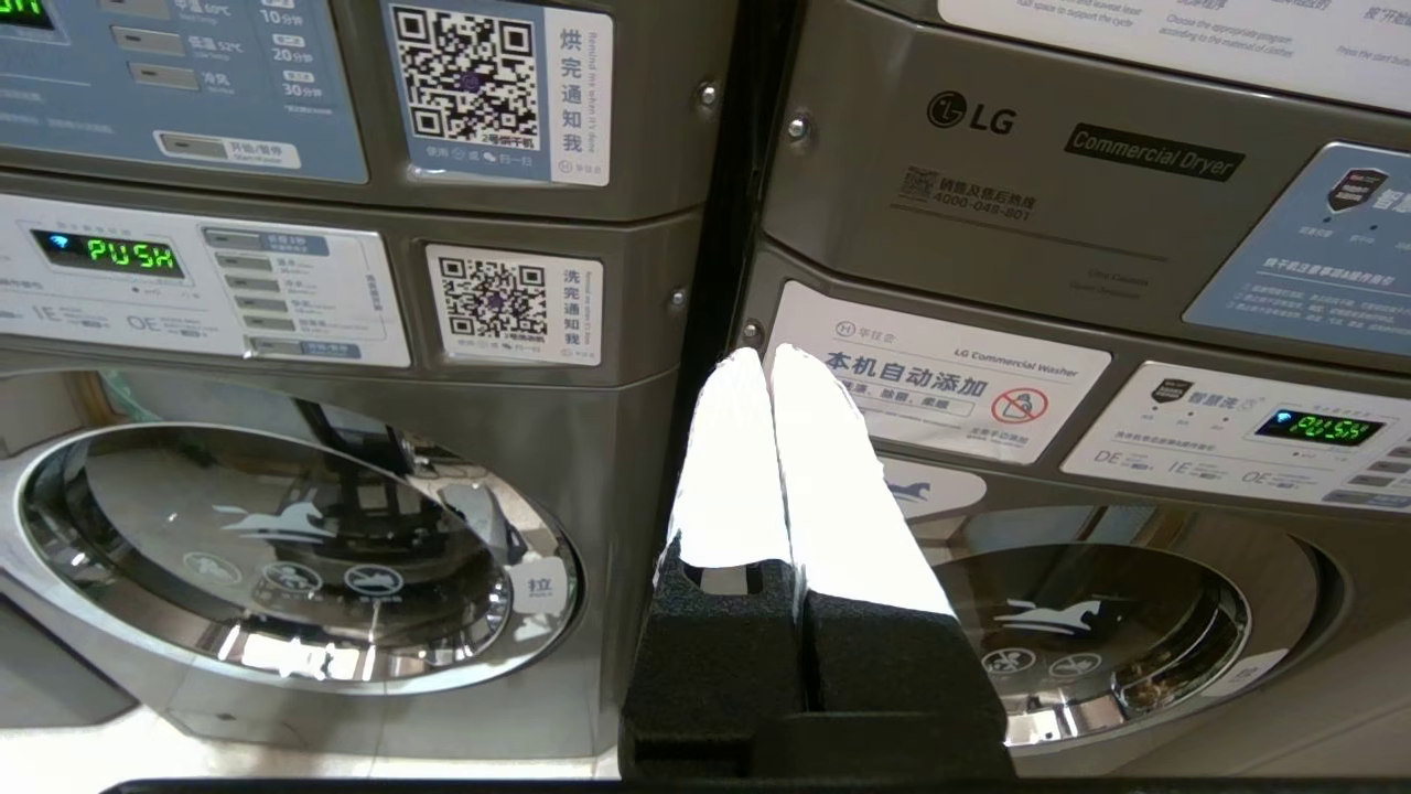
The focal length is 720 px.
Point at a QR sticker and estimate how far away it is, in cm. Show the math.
Pixel: (516, 303)
Opposite edges: (434, 304), (602, 306)
Apparent size = √((602 - 434)² + (306 - 304)²) = 168 px
Real size ≈ 10.2 cm
Depth = focal length × real size / apparent size = 720 × 10.2 / 168 = 43.7 cm
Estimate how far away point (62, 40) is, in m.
0.312
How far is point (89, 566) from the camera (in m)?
0.682
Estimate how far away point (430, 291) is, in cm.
42.9
